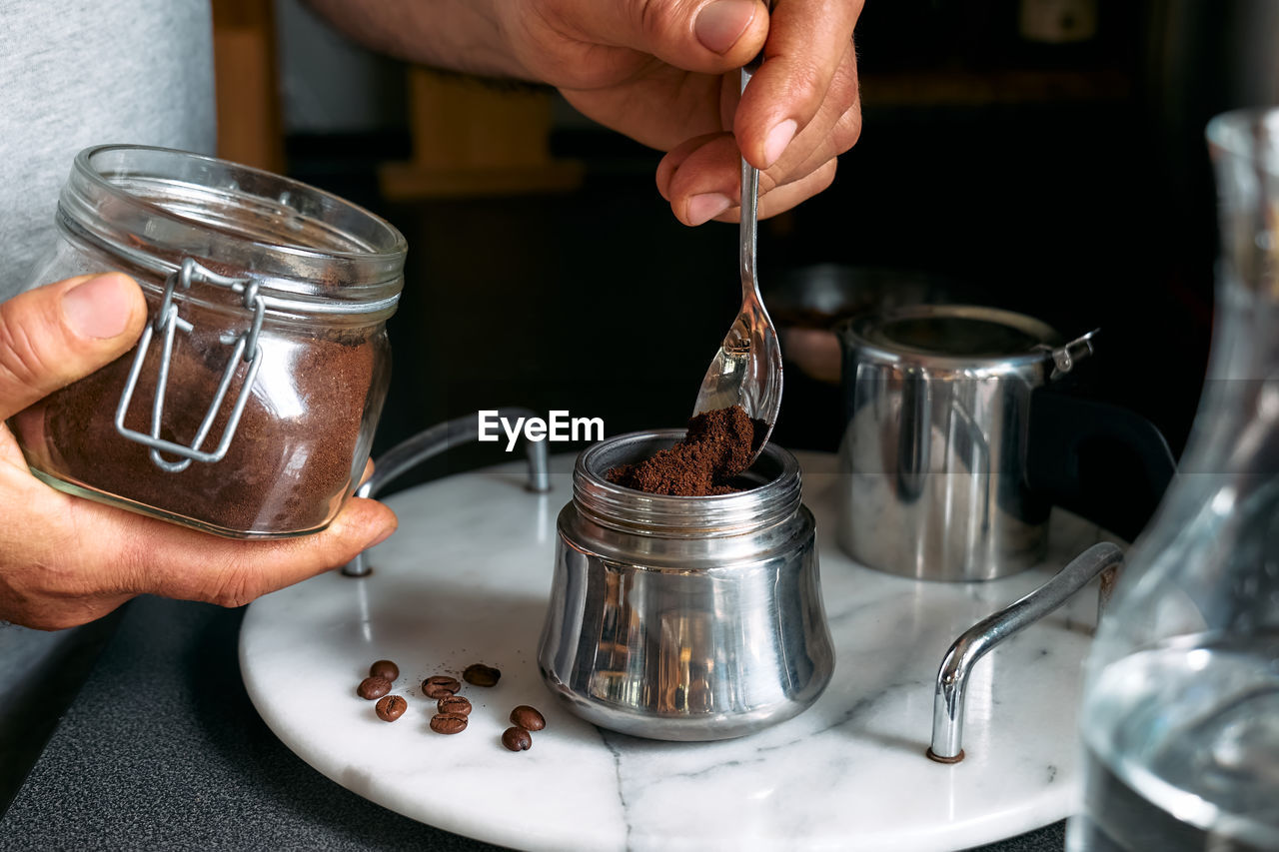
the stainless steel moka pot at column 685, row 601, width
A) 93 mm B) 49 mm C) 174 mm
A
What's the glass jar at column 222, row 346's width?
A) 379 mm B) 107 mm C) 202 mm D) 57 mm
B
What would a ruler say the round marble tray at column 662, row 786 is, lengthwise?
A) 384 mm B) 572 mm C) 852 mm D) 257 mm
D
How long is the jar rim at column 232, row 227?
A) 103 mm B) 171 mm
A
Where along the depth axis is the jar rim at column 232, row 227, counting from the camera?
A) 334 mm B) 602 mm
B
